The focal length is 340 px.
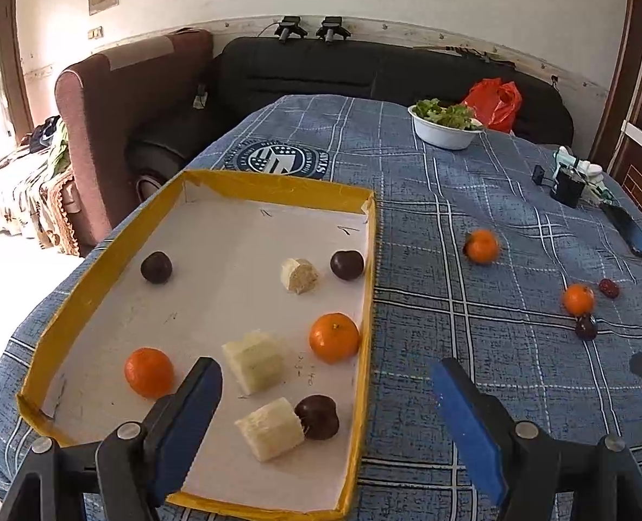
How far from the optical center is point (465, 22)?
4.222 feet

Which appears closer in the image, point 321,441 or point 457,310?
point 321,441

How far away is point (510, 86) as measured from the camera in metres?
0.914

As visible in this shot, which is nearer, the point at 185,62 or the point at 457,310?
the point at 457,310

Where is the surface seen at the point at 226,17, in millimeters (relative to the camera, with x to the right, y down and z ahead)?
(-545, -1397, 1488)

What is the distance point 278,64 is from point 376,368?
1590mm

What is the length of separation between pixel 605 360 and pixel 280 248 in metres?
0.360

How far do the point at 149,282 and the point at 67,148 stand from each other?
1.729 m

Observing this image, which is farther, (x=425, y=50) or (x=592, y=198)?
(x=425, y=50)

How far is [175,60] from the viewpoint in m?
1.305

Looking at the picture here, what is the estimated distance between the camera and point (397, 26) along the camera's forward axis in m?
1.389

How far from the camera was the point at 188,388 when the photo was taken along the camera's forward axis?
8.9 centimetres

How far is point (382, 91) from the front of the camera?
1.393m

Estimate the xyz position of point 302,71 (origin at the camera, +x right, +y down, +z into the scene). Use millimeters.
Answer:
(-91, -908, 1418)

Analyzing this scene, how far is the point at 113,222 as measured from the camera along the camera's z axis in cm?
130.2

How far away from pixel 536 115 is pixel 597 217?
3.889 feet

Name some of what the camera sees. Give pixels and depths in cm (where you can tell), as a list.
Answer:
- yellow-rimmed tray (366,319): 22.3 cm
- phone (637,238)
- red bag (493,100): 98.7 cm
- brown armchair (124,124): 115.0 cm

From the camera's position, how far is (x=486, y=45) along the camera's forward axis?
132.7 cm
